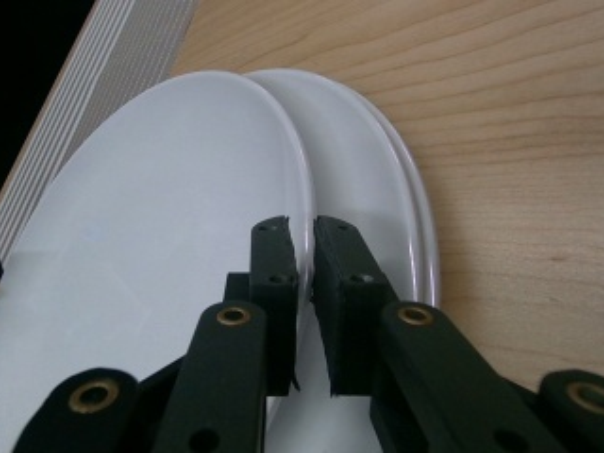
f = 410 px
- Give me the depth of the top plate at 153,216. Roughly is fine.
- It's roughly 19 cm from the lens.
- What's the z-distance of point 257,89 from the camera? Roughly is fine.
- That's 15 cm.
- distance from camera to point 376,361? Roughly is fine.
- The depth is 7 cm.
